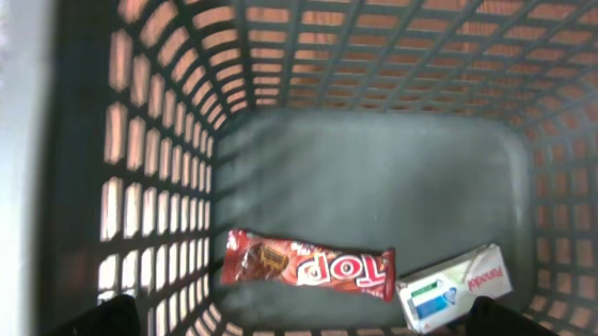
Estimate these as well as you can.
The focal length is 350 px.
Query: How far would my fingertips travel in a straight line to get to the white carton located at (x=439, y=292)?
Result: 291 mm
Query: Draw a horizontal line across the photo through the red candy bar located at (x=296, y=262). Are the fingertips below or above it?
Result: Below
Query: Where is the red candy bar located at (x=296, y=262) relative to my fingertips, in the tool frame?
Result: Left by 4 mm / down by 145 mm / forward by 211 mm
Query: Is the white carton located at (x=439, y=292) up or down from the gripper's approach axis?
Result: Down
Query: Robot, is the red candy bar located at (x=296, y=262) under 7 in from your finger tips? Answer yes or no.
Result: No
